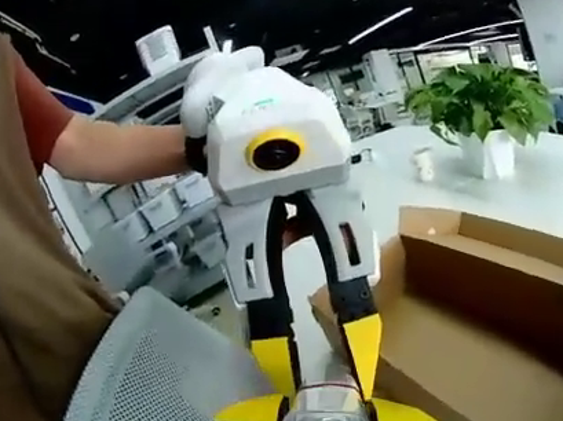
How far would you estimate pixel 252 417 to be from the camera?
7.3cm

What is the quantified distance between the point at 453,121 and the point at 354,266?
60.5 cm

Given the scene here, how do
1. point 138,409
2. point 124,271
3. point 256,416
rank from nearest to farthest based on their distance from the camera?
point 256,416
point 138,409
point 124,271

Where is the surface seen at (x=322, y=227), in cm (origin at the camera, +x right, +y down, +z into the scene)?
(2.4, 1.0, 16.6)

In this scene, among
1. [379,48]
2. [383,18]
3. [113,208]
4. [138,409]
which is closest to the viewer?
[138,409]

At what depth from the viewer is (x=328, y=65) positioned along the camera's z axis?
5.53 meters

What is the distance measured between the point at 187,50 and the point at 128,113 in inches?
62.66

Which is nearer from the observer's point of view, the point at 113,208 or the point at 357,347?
the point at 357,347

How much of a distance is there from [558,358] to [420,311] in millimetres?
188

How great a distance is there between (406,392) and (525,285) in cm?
15.6

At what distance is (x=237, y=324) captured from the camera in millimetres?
1799

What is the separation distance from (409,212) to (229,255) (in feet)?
0.93

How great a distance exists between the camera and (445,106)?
0.57 meters

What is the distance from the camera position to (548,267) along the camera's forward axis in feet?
0.83

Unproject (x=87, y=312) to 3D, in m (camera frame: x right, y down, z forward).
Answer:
(-0.185, 0.082, 0.215)

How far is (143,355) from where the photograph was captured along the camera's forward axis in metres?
0.21

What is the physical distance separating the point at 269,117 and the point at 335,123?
32mm

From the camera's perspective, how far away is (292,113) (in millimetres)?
123

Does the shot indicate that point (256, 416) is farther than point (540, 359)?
No

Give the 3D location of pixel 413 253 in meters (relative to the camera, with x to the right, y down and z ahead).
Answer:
(0.167, 0.052, 0.339)

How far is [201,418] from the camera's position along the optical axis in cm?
19.4

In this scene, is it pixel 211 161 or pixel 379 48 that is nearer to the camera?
pixel 211 161

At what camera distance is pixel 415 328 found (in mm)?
301
